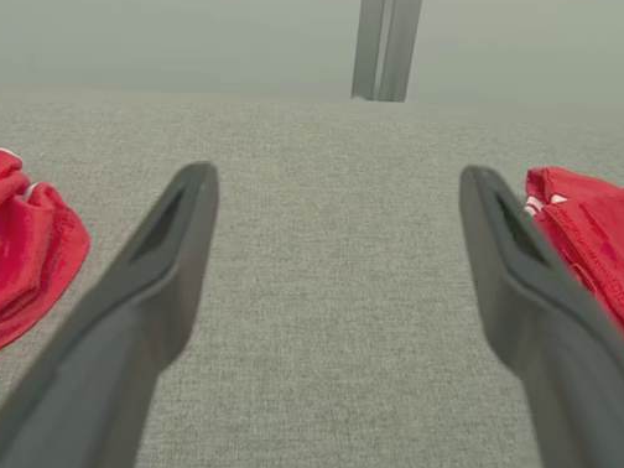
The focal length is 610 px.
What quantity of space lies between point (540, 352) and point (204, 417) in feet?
0.633

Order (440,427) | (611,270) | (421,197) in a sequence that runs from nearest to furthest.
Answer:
(440,427) < (611,270) < (421,197)

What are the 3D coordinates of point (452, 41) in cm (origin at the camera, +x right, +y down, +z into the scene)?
(19.6, -26.7, 80.5)

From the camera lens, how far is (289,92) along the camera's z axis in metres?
0.846

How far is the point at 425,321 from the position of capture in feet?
0.964

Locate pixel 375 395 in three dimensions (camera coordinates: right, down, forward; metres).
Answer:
(0.027, 0.066, 0.262)

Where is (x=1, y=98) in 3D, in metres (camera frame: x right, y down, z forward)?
(-0.251, -0.110, 0.478)

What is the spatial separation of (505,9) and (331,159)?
20.27 inches

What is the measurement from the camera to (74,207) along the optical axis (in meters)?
0.347

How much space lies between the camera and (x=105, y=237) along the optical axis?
0.326 m

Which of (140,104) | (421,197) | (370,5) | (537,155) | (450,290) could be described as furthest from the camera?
(370,5)

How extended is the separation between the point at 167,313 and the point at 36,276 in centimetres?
21.9

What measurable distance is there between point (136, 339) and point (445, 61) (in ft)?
2.677

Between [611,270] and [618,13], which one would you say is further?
[618,13]

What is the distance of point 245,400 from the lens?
0.256m

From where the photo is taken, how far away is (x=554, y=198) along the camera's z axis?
13.47 inches

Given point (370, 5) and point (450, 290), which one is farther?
point (370, 5)

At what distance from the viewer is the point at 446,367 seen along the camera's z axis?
0.902ft

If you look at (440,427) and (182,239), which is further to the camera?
(440,427)

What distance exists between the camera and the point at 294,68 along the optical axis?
824 millimetres

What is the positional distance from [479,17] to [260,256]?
2.010ft

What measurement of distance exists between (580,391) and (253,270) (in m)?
0.250

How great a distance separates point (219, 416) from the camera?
25.1cm
